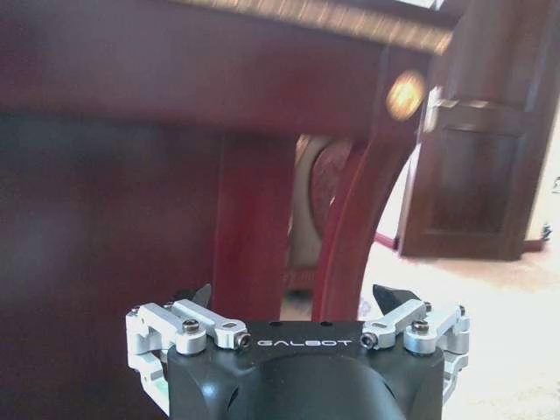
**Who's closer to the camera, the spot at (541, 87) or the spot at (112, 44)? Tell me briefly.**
The spot at (112, 44) is nearer.

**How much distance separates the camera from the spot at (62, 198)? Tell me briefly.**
Roughly 28.1 in from the viewpoint.

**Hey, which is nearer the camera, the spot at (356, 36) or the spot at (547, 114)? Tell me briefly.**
The spot at (356, 36) is nearer the lens.

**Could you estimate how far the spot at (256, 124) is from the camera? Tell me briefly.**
Maybe 15.3 in.

